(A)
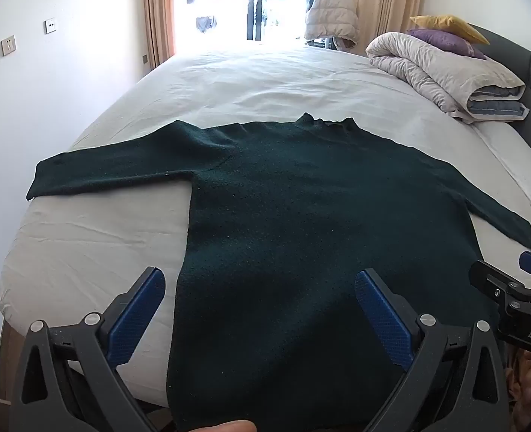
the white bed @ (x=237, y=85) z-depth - 61 cm.
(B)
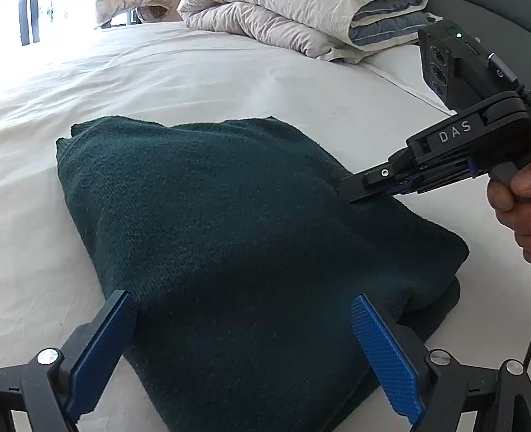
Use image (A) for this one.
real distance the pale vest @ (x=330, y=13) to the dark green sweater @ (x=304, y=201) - 221 cm.
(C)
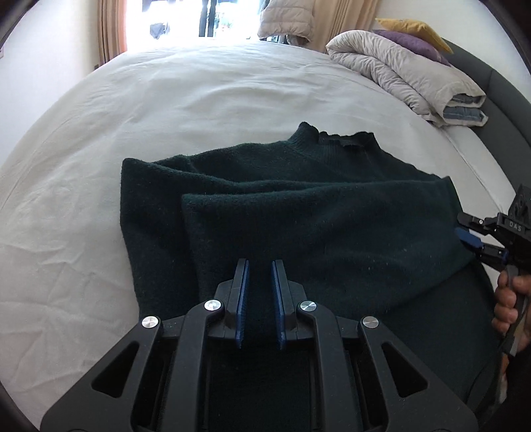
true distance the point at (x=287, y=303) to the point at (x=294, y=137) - 19 cm.
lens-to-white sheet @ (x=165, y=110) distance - 22 cm.
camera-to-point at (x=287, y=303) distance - 8 cm.
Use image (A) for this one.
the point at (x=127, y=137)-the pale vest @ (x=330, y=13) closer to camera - The point at (x=127, y=137).
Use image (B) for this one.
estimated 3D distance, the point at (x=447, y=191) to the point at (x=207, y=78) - 47 cm.
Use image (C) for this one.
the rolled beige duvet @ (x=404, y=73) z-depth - 61 cm.
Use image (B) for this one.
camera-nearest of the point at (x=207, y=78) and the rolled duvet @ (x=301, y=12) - The point at (x=207, y=78).
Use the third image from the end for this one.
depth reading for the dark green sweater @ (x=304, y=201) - 31 cm.
